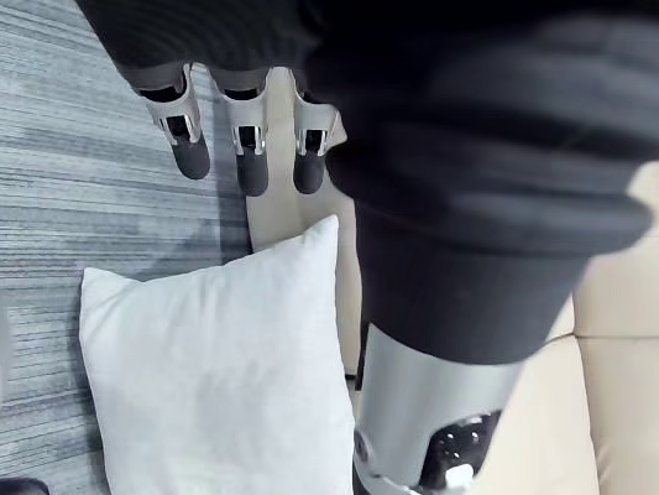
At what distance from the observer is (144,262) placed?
581 millimetres

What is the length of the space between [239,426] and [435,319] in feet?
1.491

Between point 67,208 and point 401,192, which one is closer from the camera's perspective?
point 401,192

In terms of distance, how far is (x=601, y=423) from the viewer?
0.777 meters

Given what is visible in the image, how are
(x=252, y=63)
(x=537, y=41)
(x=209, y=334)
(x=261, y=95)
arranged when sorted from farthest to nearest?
(x=209, y=334) > (x=261, y=95) > (x=252, y=63) > (x=537, y=41)

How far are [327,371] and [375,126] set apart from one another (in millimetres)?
399

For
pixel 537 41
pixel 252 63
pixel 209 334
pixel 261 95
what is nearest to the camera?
pixel 537 41

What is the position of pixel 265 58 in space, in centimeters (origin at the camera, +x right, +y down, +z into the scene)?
(-1.3, -3.8, 7.4)

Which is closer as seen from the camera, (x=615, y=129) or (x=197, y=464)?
(x=615, y=129)

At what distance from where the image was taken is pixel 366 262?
0.222 feet

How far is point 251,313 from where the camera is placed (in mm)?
452

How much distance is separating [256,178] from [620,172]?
15.4cm

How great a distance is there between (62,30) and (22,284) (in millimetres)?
394

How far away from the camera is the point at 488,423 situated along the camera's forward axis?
2.68 inches

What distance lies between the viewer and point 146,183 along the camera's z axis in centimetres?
60.9

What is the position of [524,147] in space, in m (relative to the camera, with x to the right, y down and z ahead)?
(0.026, -0.013, 0.050)

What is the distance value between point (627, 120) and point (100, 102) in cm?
70.7

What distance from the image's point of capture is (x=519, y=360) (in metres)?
0.062

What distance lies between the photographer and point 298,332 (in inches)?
17.06

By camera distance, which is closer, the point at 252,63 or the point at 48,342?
the point at 252,63

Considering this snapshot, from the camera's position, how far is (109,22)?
72 mm

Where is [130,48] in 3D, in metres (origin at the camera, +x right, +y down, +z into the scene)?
(-0.043, -0.043, 0.079)

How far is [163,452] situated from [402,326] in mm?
533
